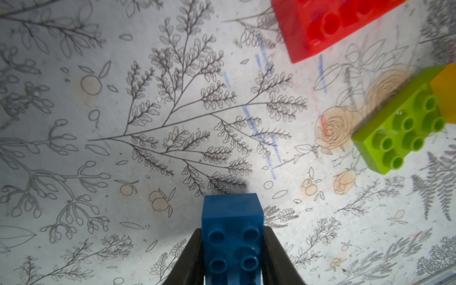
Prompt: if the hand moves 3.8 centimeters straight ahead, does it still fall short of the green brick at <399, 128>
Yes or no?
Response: No.

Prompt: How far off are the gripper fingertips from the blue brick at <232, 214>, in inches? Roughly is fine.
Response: 1 inch.

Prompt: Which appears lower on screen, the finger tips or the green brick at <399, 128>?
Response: The finger tips.

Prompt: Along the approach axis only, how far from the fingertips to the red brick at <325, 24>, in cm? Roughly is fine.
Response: 2 centimeters.

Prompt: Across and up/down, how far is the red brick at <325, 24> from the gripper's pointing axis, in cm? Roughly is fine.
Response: 4 centimeters right and 10 centimeters up.

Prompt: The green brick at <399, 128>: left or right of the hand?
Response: Right.

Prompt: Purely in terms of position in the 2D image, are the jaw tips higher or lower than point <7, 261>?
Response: Higher.

